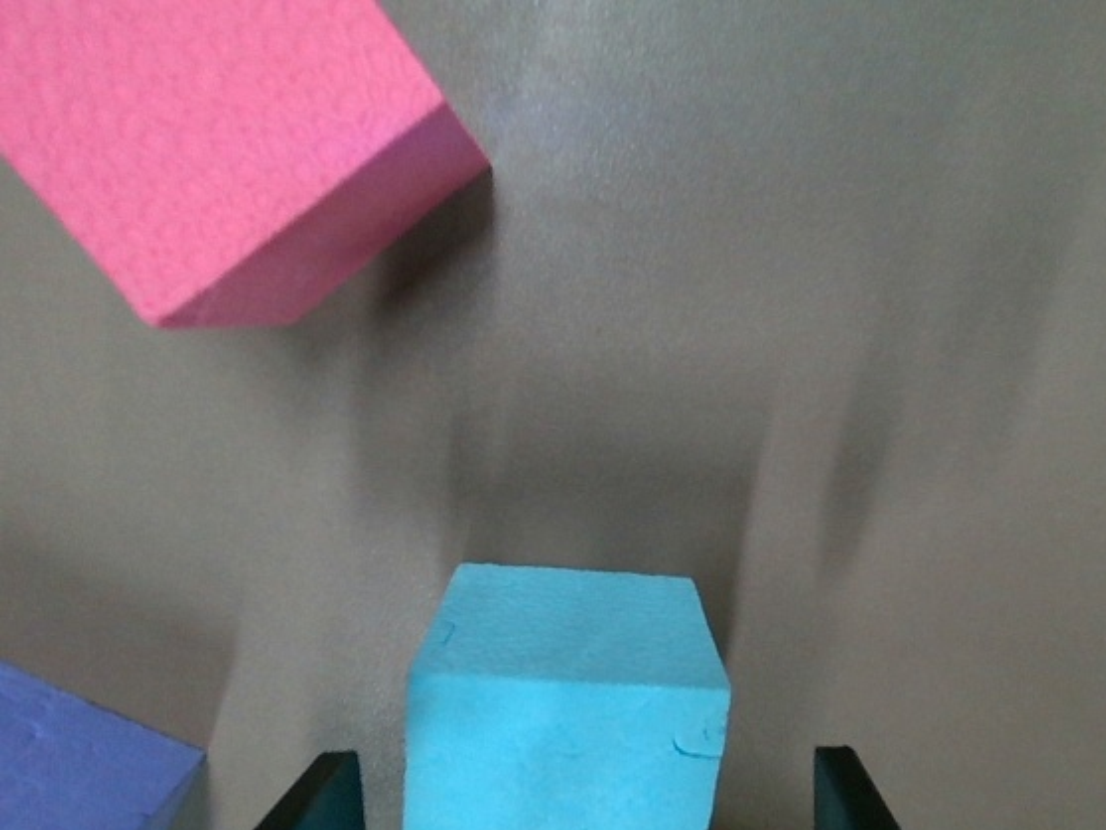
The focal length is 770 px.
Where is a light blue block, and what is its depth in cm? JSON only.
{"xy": [566, 705], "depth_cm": 13.9}
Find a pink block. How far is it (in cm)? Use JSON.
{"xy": [231, 149], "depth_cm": 11.5}
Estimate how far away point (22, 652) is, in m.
0.19
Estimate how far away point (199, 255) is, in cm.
11.8
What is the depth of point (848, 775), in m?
0.13
